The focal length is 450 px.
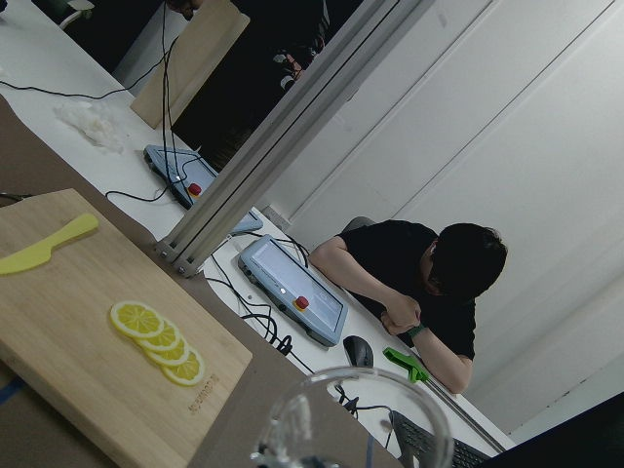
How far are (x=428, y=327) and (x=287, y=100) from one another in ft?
3.363

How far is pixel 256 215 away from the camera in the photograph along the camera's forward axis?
121.5cm

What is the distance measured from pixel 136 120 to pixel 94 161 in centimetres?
33.7

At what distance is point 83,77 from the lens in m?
1.174

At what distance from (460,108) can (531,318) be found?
1176 mm

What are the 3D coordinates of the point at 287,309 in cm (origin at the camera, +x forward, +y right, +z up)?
(99.4, -5.7, -17.0)

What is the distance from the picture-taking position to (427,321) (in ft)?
4.614

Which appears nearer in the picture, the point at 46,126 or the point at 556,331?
the point at 46,126

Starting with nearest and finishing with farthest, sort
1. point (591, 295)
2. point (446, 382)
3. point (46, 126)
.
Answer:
point (46, 126), point (446, 382), point (591, 295)

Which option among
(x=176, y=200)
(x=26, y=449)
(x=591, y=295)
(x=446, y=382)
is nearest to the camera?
(x=26, y=449)

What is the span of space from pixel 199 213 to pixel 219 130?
41.31 inches

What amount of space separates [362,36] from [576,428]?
0.664m

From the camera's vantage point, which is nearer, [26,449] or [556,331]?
[26,449]

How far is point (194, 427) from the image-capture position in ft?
1.477

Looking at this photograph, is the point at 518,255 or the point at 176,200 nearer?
the point at 176,200

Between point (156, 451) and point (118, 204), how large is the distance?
580 millimetres

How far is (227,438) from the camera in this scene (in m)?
0.493

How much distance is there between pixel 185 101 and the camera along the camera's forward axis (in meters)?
1.275

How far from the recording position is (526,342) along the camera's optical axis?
2.347 metres

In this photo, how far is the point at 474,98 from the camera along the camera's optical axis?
231.5 centimetres

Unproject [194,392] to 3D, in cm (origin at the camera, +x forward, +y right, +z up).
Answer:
(48.4, -12.7, -17.2)

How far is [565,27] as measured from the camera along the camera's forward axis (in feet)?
7.123

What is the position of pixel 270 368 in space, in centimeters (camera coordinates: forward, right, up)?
(63.9, -6.0, -19.2)
